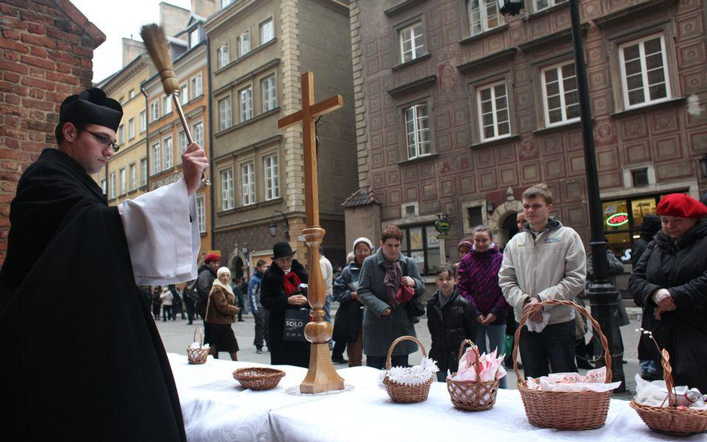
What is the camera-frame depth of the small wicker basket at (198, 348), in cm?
431.2
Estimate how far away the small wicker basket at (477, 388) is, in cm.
238.1
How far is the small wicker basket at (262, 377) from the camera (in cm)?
314.3
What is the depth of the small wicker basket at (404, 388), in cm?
260.7
